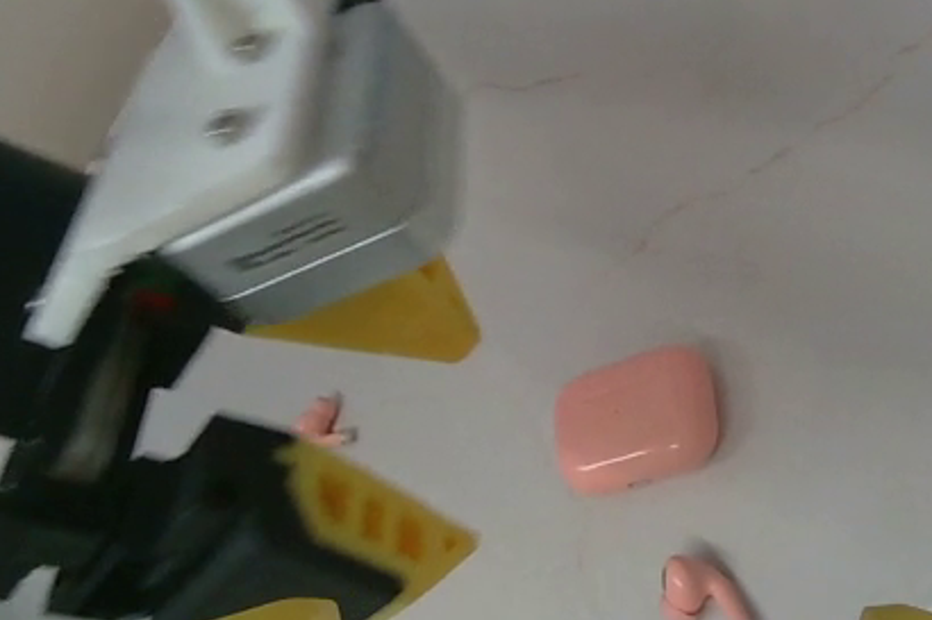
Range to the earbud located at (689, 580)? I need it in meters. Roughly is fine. Approx. 0.27 meters
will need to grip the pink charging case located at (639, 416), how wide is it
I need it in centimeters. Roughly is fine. Approx. 6 centimeters
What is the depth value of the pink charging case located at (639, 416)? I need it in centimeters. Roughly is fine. Approx. 30 centimeters
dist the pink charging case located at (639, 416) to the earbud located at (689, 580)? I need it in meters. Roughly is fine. Approx. 0.05 meters
